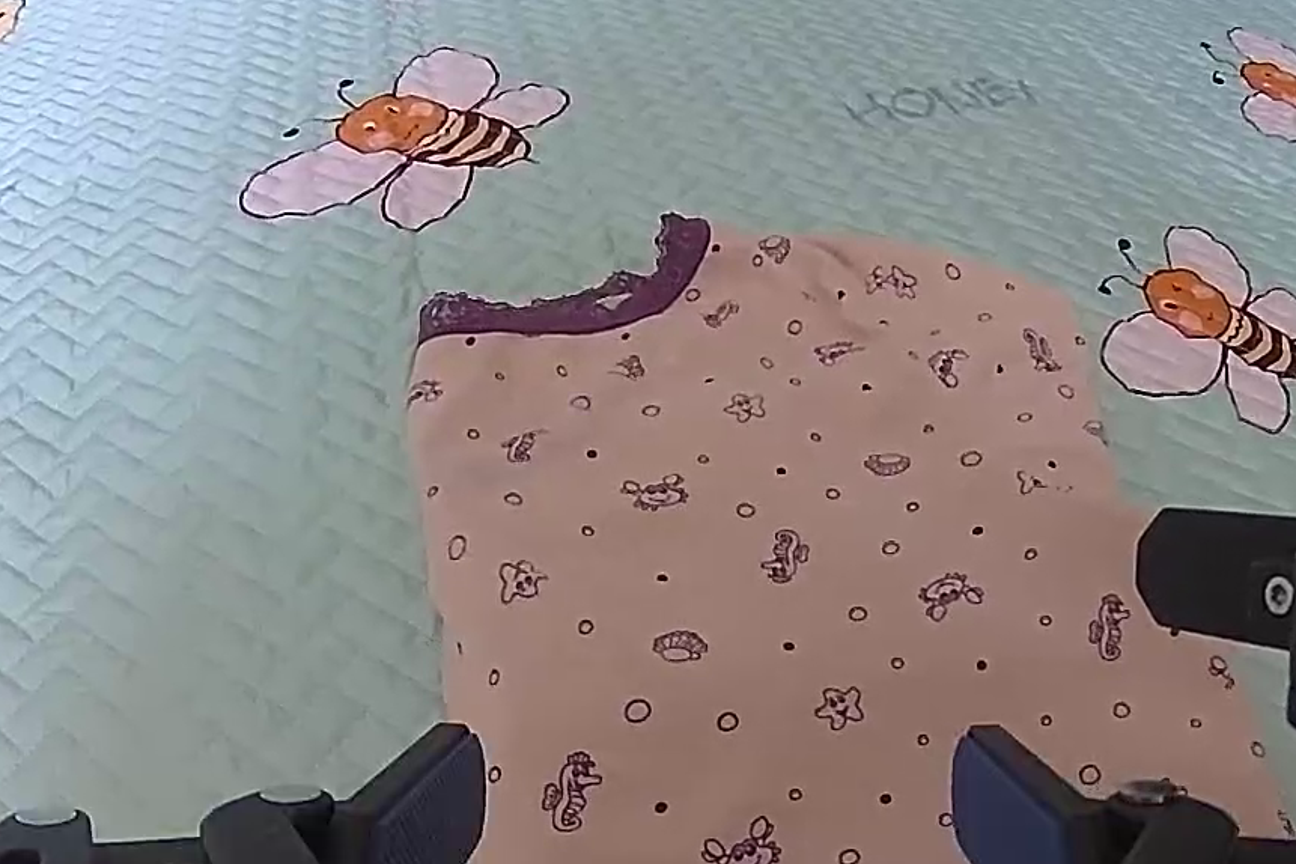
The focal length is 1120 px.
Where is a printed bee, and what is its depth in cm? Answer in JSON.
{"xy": [414, 142], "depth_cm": 52.4}
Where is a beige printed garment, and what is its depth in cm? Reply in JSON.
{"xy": [774, 515], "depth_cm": 33.1}
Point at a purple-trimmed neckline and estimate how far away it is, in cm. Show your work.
Location: (631, 297)
Opposite edges: (461, 335), (707, 248)
Size in the image = √((707 - 461)² + (335 - 248)²) = 261 px
Physical size ≈ 9.7 cm
Depth = focal length × physical size / size in the image = 1120 × 9.7 / 261 = 41.6 cm
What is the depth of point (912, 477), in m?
0.346
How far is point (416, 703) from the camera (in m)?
0.300
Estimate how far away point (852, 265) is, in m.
0.420
